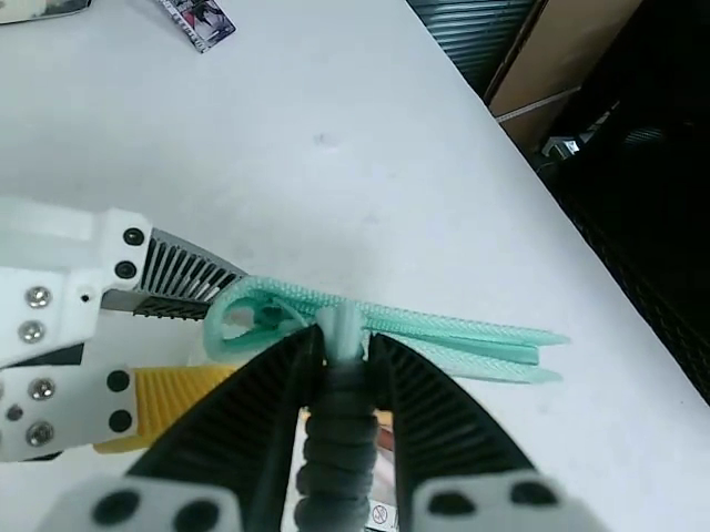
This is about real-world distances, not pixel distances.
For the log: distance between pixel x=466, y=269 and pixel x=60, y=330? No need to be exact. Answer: They're about 35 cm apart.
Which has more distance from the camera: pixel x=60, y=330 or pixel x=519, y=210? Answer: Probably pixel x=519, y=210.
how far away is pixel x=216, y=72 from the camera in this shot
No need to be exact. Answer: Somewhere near 45 cm.
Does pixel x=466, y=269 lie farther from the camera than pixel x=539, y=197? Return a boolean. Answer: False
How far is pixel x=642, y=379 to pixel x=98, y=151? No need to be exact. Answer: Around 50 cm.
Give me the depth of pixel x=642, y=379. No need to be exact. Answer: Roughly 46 cm from the viewpoint.
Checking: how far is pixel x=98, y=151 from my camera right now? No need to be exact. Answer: I'd say 38 cm.
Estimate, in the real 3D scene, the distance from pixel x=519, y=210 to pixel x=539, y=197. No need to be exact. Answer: 3 cm or so.
